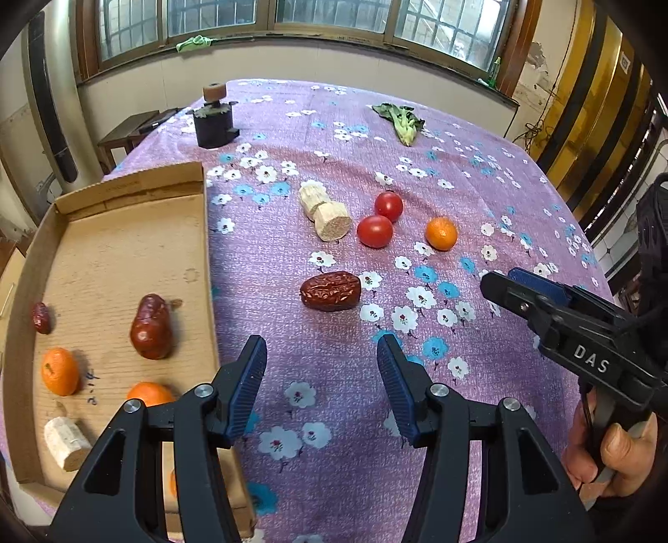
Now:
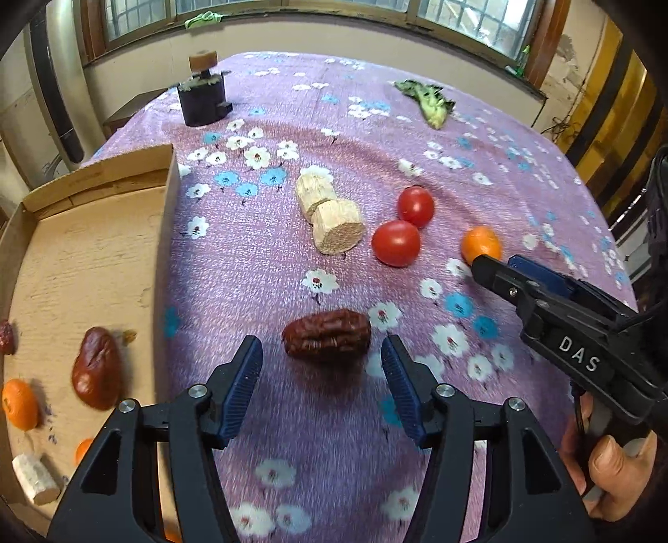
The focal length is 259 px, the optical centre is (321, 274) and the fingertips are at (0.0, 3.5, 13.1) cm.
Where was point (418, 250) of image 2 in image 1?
[391, 237]
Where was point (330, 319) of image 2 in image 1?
[333, 275]
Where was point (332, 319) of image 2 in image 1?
[334, 275]
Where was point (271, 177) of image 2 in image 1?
[278, 189]
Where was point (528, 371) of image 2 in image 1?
[489, 322]
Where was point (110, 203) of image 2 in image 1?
[145, 208]
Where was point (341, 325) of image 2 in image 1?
[341, 279]
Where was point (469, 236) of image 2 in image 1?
[430, 225]
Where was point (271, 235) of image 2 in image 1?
[283, 229]
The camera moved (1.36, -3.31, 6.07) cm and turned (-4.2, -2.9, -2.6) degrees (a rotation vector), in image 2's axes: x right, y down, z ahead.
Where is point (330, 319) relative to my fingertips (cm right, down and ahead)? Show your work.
Match in image 1: (333, 275)
Lens distortion: small
With the camera's turn undone = (333, 275) rotated by (4.2, 2.9, 2.6) degrees = (347, 257)
Shift in y = 257 − 319 = -62 px
Pixels from centre = 257 − 274 = -17 px
Depth = (focal length × move down − pixels from centre × move ahead) ÷ shift = (259 × (-3.31) − (-17) × 6.07) ÷ (-62) = (-857.29 − (-103.19)) ÷ (-62) = -754.1 ÷ (-62) = 12.2 cm
Right of the camera = (x − centre x) × depth ÷ focal length = (330 − 321) × 12.2 ÷ 259 = 0.4 cm
Down from the camera = (y − centre y) × depth ÷ focal length = (319 − 274) × 12.2 ÷ 259 = 2.1 cm
From the fingertips = (right, down, depth) − fingertips = (0.4, 2.1, 12.2) − (0.0, 3.5, 13.1) = (0.4, -1.4, -0.9) cm
Between the fingers? maybe
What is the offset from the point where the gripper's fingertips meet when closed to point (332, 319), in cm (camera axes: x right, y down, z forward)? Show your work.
Match in image 1: (334, 275)
Lens distortion: small
With the camera's turn undone = (334, 275) rotated by (4.2, 2.9, 2.6) degrees = (348, 257)
Shift in y = 257 − 319 = -62 px
Pixels from centre = 257 − 274 = -17 px
Depth = (focal length × move down − pixels from centre × move ahead) ÷ shift = (259 × (-3.31) − (-17) × 6.07) ÷ (-62) = (-857.29 − (-103.19)) ÷ (-62) = -754.1 ÷ (-62) = 12.2 cm
Right of the camera = (x − centre x) × depth ÷ focal length = (332 − 321) × 12.2 ÷ 259 = 0.5 cm
Down from the camera = (y − centre y) × depth ÷ focal length = (319 − 274) × 12.2 ÷ 259 = 2.1 cm
From the fingertips = (right, down, depth) − fingertips = (0.5, 2.1, 12.2) − (0.0, 3.5, 13.1) = (0.5, -1.4, -0.9) cm
Between the fingers? maybe
